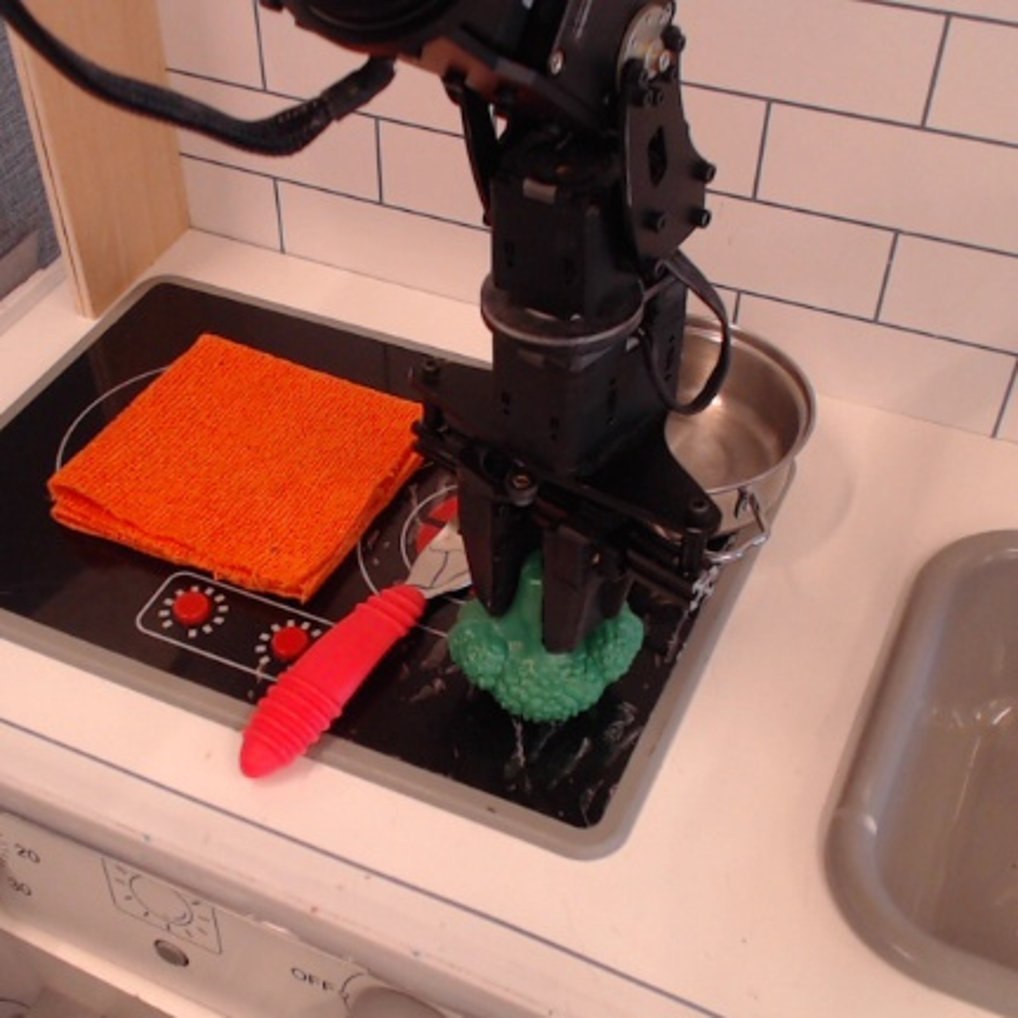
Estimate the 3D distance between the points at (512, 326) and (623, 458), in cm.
5.4
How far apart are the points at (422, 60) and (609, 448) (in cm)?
12.2
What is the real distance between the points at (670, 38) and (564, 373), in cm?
8.2
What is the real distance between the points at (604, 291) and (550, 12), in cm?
8.0
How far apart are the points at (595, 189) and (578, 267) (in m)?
0.018
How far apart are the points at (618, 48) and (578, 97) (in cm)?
1.4
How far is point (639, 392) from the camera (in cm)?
37.2
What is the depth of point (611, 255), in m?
0.331
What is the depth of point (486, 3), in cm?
25.7
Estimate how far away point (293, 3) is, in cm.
24.3
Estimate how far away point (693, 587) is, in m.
0.368
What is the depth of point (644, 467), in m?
0.368
